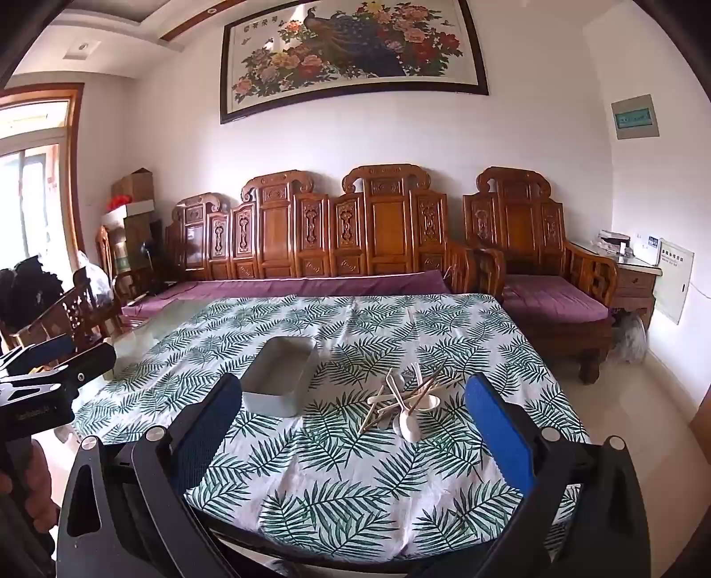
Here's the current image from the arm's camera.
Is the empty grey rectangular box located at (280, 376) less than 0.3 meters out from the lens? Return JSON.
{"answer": false}
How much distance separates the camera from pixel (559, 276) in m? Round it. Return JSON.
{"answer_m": 1.3}
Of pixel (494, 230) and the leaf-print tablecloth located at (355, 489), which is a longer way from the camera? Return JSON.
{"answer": "pixel (494, 230)"}
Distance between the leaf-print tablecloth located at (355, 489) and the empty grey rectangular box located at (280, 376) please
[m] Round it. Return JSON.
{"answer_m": 0.3}
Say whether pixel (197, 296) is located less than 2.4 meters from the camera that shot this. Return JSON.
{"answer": true}
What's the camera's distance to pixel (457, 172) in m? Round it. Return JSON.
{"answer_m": 1.4}
